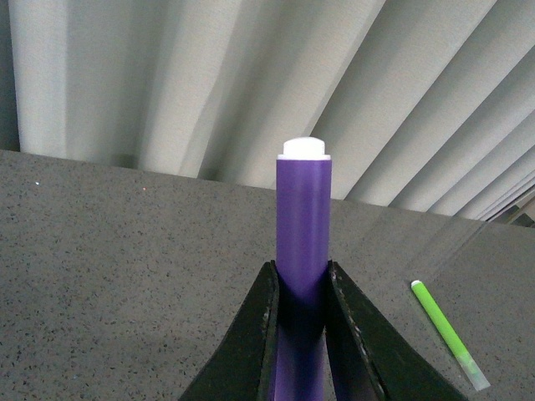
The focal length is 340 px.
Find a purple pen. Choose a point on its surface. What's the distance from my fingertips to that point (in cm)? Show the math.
Where the fingertips would meet: pixel (296, 275), depth ≈ 10.2 cm
Purple pen: pixel (303, 164), depth ≈ 8.5 cm
Forward = object depth - fingertip depth = 8.5 - 10.2 = -1.7 cm
Right of the fingertips ≈ 0.0 cm
Down from the fingertips ≈ -3.2 cm
Total distance = sqrt(forward^2 + right^2 + down^2) = sqrt((-1.7)^2 + 0.0^2 + (-3.2)^2) = 3.6 cm
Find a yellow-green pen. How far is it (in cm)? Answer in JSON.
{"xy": [460, 351], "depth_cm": 38.5}
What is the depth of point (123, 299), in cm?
27.5
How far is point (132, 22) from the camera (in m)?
0.33
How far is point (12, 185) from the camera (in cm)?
31.4
